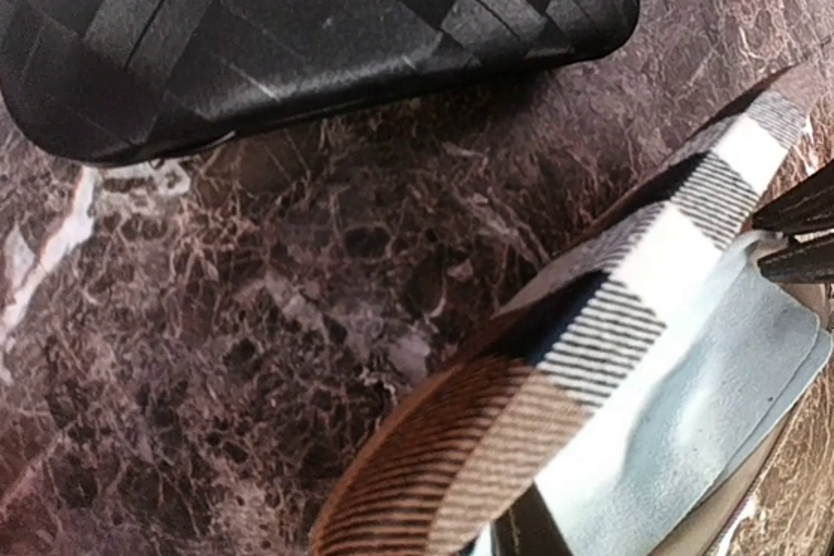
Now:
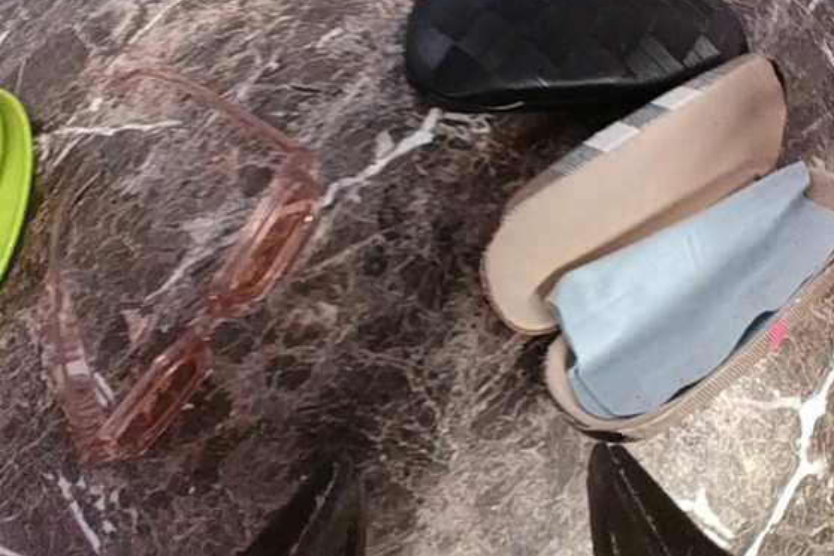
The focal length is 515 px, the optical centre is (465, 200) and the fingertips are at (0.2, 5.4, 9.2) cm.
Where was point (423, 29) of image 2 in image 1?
[17, 17]
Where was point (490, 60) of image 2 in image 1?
[156, 64]
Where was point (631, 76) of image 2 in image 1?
[450, 49]
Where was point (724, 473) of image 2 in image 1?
out of view
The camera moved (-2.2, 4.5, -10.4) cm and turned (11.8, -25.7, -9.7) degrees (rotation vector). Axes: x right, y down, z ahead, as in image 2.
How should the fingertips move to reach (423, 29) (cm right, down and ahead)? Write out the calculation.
Same point in image 1: (17, 17)
Lens distortion: too large to triangulate
Depth by eye ≈ 20.4 cm
Right of the camera ≈ -1.7 cm
Down from the camera ≈ -7.1 cm
Offset = (right, down, depth) − fingertips = (-1.7, -7.1, 20.4) − (0.2, 5.4, 9.2) = (-1.9, -12.5, 11.2) cm
Is that point where the fingertips would close? no
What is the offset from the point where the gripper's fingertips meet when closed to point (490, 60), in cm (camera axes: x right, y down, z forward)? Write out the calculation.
Same point in image 1: (156, 64)
Lens distortion: large, but it mostly cancels out here
Corrected for the turn = (156, 64) rotated by (-11.8, 25.7, 9.7) degrees = (436, 161)
Shift in y = 161 − 60 = 101 px
Pixels from centre = 161 − 200 = -39 px
Depth = (focal length × move down − pixels from centre × move ahead) ÷ shift = (515 × 4.5 − (-39) × (-10.4)) ÷ 101 = (2317.5 − 405.6) ÷ 101 = 1911.9 ÷ 101 = 18.9 cm
Right of the camera ≈ 0.9 cm
Down from the camera ≈ -5.3 cm
Offset = (right, down, depth) − fingertips = (0.9, -5.3, 18.9) − (0.2, 5.4, 9.2) = (0.7, -10.7, 9.7) cm
Is that point where the fingertips would close? no
